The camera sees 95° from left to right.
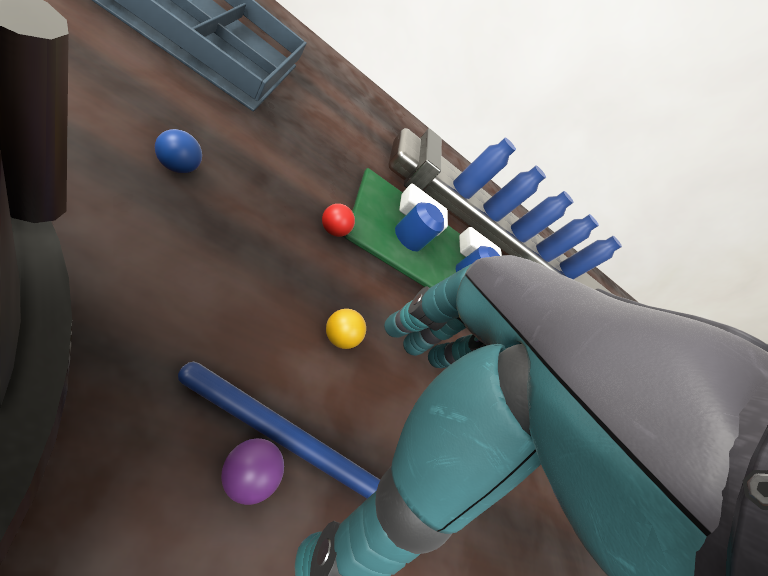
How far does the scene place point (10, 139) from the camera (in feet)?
0.283

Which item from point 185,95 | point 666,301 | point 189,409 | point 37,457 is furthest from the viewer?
point 666,301

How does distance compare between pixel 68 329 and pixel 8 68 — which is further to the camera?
pixel 68 329

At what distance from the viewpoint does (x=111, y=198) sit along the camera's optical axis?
21.0cm

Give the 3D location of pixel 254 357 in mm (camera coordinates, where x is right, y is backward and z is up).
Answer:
(-77, -212, -42)

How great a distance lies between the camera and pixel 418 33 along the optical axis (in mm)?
761

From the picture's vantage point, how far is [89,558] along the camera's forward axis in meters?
0.133

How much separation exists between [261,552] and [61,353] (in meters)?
0.124

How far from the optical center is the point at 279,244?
0.269 meters

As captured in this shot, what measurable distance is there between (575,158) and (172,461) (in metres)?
1.045

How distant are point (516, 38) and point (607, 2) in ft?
0.553

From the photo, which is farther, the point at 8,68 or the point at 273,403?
the point at 273,403

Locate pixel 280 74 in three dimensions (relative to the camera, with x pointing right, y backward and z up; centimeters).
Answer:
(-10.5, -35.8, 21.6)

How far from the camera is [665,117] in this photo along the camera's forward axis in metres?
0.824

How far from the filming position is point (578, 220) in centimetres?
47.7

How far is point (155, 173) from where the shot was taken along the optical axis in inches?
9.31

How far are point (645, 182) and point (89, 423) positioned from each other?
118.8cm

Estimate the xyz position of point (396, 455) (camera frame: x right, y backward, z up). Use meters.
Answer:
(0.003, -0.093, -0.044)

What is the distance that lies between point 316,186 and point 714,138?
1.027 metres

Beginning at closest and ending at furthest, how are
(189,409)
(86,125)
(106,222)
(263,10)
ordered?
(189,409), (106,222), (86,125), (263,10)

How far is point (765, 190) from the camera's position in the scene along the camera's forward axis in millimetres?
920

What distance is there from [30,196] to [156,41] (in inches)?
11.27

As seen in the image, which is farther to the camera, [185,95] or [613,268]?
[613,268]
